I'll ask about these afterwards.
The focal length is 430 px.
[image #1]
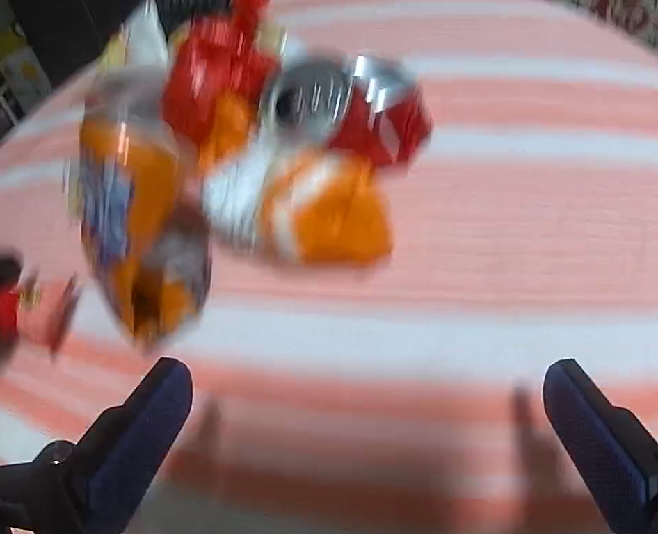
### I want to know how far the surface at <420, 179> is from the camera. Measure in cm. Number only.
19.4

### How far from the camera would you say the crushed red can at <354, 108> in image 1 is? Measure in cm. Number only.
18.4

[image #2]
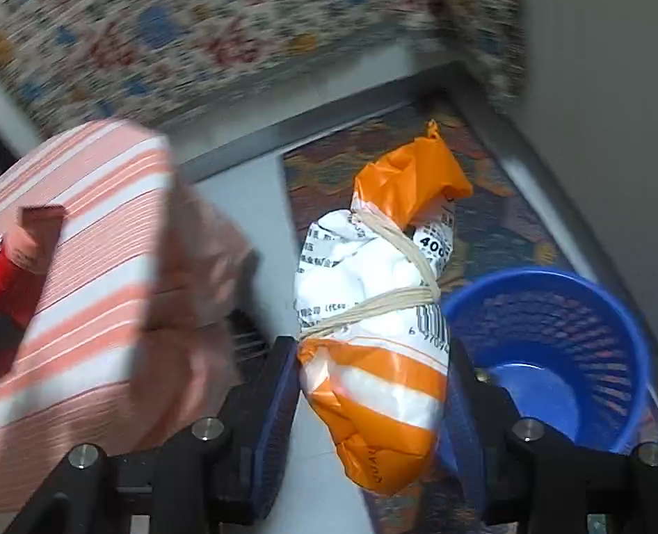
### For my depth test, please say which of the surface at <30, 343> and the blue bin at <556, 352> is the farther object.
blue bin at <556, 352>

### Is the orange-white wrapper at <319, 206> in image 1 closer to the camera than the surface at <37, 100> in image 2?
Yes.

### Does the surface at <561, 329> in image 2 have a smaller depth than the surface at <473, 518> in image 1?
No.

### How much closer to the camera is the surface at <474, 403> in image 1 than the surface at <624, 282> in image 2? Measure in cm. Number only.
39.1

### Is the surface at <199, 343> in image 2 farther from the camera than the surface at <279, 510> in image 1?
Yes.

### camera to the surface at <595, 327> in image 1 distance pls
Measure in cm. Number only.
13.5

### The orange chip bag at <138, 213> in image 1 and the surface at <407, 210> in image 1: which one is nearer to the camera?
orange chip bag at <138, 213> in image 1

